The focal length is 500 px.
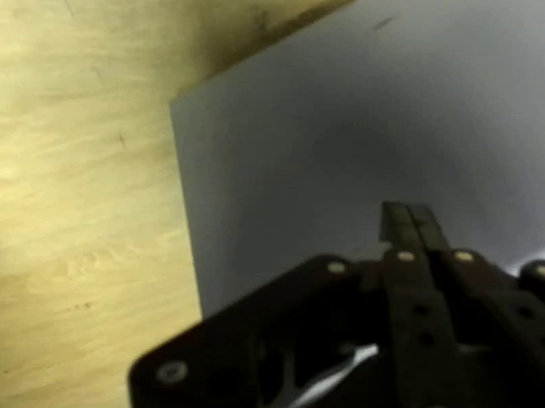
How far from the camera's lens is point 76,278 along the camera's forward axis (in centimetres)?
57.7

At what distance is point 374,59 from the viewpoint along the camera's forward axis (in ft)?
1.047

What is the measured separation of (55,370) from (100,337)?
0.265 ft

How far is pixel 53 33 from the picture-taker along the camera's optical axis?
40.7 cm

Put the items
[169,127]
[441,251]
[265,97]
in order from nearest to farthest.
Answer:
[441,251] → [265,97] → [169,127]

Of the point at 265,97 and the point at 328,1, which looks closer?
the point at 265,97

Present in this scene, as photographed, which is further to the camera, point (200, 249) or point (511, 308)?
point (200, 249)

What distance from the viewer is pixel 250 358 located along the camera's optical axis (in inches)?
3.58

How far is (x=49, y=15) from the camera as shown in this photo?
398mm

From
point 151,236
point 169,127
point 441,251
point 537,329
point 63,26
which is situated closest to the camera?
point 537,329

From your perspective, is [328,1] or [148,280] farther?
[148,280]

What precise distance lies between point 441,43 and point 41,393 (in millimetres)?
665

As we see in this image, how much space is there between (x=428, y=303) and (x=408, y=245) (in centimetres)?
3.3

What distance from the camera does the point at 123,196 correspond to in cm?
52.2

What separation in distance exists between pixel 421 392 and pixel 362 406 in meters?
0.012

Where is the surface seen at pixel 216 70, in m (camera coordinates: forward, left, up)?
(0.457, 0.050, 0.123)

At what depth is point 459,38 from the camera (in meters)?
0.293

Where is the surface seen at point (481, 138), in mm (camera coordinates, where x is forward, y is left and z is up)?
(232, -100, 31)

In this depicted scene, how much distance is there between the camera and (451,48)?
28.9 centimetres

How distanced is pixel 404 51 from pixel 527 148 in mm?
122

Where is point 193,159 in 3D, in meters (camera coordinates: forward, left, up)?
(0.336, 0.052, 0.030)

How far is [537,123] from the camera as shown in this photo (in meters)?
0.223

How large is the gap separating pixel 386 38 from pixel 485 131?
0.127 meters
